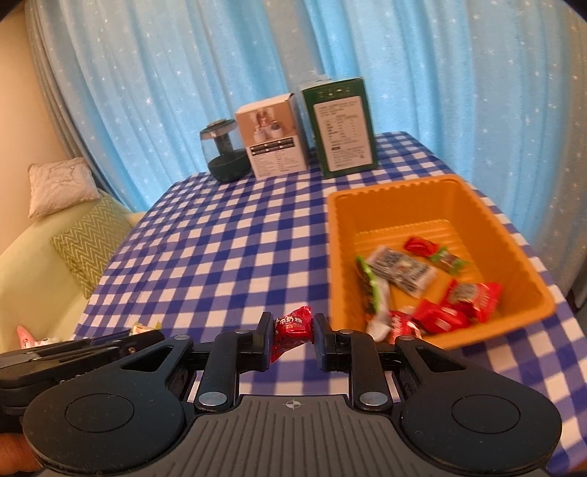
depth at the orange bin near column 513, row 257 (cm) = 22.6
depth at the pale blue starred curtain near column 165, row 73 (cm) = 83.1
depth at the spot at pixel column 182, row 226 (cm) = 59.7
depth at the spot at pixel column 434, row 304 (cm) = 26.3
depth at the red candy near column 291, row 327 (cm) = 13.4
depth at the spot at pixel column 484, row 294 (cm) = 23.3
